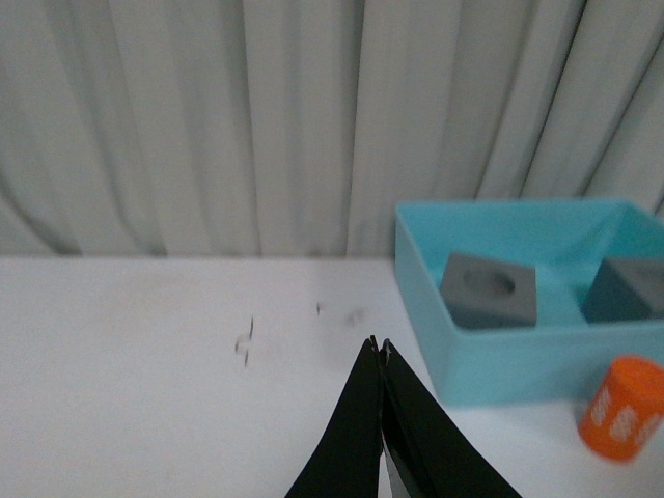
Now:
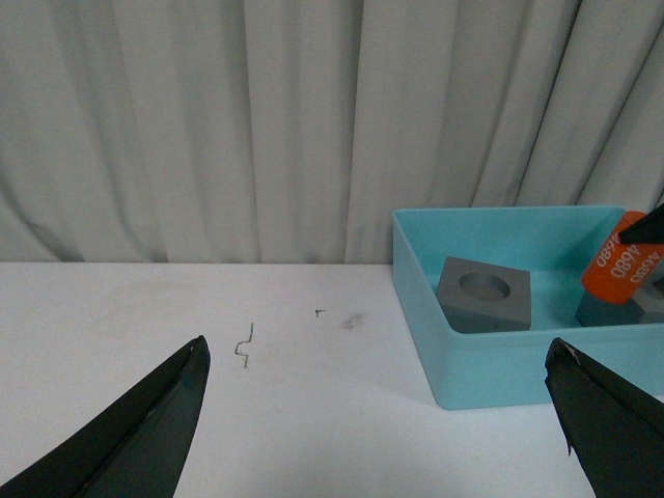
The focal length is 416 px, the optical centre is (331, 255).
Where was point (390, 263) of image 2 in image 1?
[393, 256]
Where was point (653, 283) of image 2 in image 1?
[658, 279]
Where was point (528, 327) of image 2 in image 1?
[534, 324]
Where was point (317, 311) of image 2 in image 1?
[319, 306]
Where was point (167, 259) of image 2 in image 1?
[166, 252]
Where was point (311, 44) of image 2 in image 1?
[312, 33]
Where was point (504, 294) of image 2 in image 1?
[509, 290]
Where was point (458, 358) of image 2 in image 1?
[461, 356]
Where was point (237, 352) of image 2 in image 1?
[236, 349]
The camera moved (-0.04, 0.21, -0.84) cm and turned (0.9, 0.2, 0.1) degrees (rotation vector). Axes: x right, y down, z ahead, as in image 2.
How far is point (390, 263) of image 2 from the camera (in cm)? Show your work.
Match in image 1: (393, 256)
Lens distortion: small
Without the rotation = (393, 256) rotated by (-0.9, -0.2, -0.1) degrees = (392, 262)
Shift in x = 392 - 390 = 2 px, too small to triangulate
Estimated depth ≈ 60.6 cm
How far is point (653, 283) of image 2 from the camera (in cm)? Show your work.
Match in image 1: (658, 279)
Lens distortion: small
Without the rotation = (658, 279) rotated by (-0.9, -0.2, -0.1) degrees = (656, 285)
Shift in x = 656 - 653 = 3 px, too small to triangulate
Estimated depth ≈ 42.8 cm
